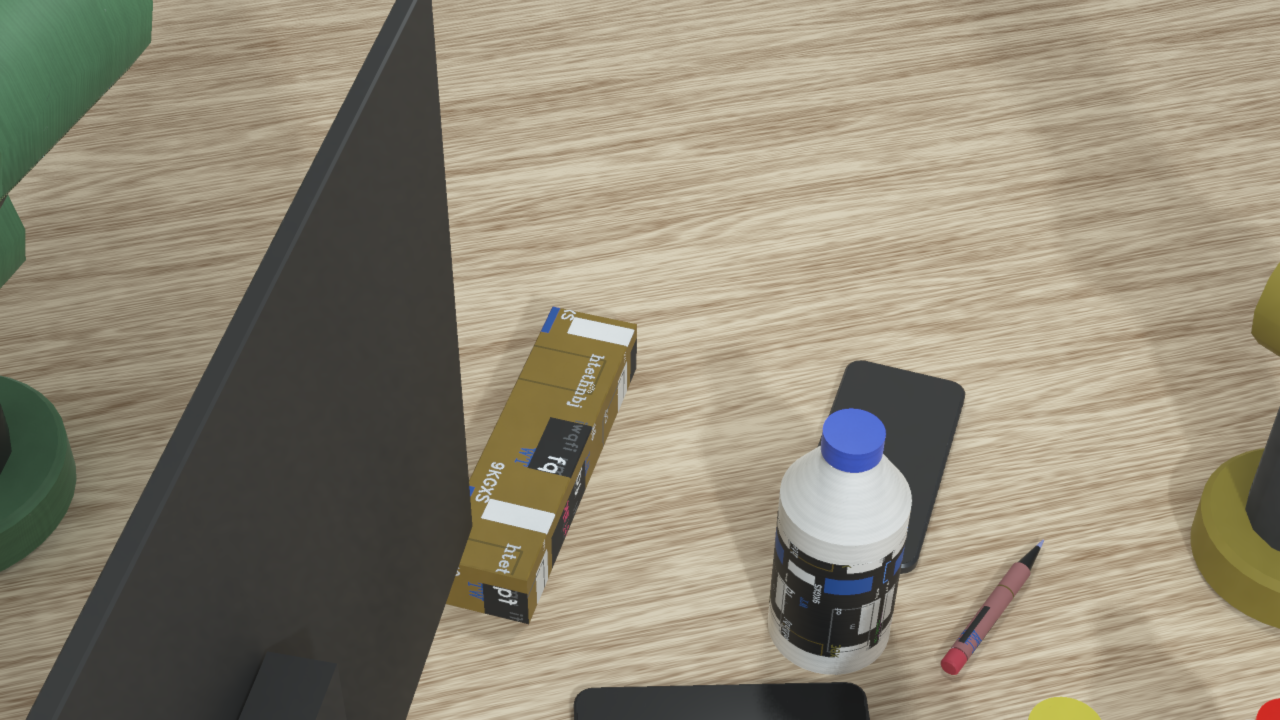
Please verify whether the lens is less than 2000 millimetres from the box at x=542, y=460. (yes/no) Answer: yes
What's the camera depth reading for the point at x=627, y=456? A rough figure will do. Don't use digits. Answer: one thousand ninety-seven millimetres
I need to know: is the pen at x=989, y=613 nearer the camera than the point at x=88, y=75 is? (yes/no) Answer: no
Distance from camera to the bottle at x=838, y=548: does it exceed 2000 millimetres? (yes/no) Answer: no
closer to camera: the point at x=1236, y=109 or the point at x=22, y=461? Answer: the point at x=22, y=461
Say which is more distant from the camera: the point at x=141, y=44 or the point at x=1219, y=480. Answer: the point at x=1219, y=480
